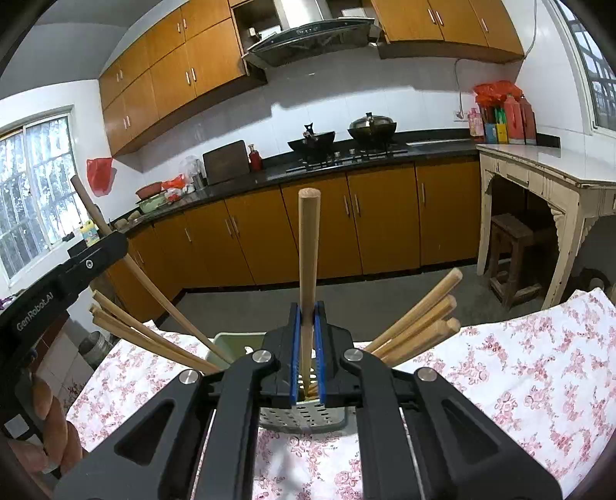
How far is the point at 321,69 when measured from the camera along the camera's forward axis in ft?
4.545

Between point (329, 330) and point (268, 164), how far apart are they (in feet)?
6.143

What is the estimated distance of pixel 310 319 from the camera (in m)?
0.113

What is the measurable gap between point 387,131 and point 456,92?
0.823 metres

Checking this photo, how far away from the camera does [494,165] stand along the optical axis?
0.817 metres

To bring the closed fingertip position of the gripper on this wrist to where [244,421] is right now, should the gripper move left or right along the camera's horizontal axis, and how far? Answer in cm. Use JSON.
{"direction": "left", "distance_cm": 1.8}

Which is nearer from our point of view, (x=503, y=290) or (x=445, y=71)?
(x=503, y=290)

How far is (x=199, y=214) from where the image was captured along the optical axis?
148.2 centimetres

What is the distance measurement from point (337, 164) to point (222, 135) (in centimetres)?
114.7

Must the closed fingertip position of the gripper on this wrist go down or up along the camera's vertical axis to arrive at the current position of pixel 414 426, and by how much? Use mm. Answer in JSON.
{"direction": "down", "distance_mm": 17}

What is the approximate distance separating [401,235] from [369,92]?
42.21 inches

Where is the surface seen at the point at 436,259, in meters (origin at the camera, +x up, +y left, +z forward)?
(-0.062, -0.818, 1.350)

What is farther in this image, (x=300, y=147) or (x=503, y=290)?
(x=300, y=147)

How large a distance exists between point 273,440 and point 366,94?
1.882 m

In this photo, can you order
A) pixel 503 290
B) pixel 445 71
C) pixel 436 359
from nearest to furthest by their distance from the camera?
pixel 436 359 → pixel 503 290 → pixel 445 71

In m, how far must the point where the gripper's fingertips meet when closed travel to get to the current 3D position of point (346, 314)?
1.229

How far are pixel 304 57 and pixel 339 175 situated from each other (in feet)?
3.434

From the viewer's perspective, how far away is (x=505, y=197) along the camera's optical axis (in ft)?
3.232

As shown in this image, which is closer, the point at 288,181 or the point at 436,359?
the point at 436,359

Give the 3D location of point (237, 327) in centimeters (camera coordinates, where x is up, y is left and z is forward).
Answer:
(-49.0, 44.2, 139.3)

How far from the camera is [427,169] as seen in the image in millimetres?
1100

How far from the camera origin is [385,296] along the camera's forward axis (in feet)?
4.379

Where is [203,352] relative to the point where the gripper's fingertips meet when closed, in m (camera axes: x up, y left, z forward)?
(-0.166, 0.206, 0.277)

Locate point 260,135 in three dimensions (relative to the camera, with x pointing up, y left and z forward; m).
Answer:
(0.906, 0.378, 1.710)

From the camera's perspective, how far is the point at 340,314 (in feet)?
4.283

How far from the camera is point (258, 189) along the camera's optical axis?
133.6 centimetres

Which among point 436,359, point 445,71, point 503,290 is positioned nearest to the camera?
point 436,359
